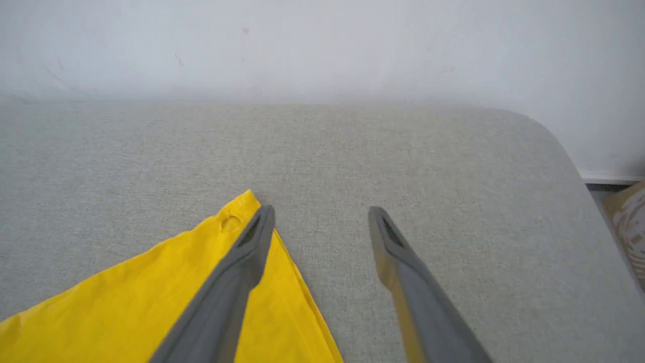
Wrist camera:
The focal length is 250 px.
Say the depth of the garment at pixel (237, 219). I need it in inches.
9.2
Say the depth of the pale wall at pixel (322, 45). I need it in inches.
14.3
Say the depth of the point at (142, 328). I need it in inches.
7.4
